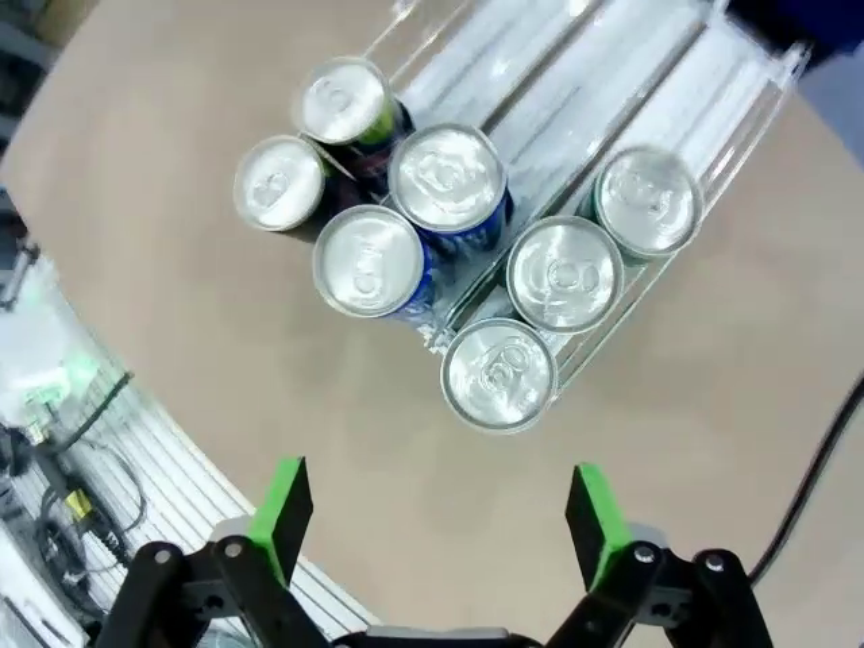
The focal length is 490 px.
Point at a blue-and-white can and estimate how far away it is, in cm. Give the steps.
Location: (448, 176)
Edges: (394, 202), (506, 178)
Apparent size = √((506 − 394)² + (202 − 178)²) = 115 px
Physical size ≈ 5.2 cm
Depth = focal length × physical size ÷ apparent size = 490 × 5.2 ÷ 115 = 22.2 cm
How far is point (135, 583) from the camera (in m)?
0.078
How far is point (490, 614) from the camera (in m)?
0.371
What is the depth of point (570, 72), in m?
0.326
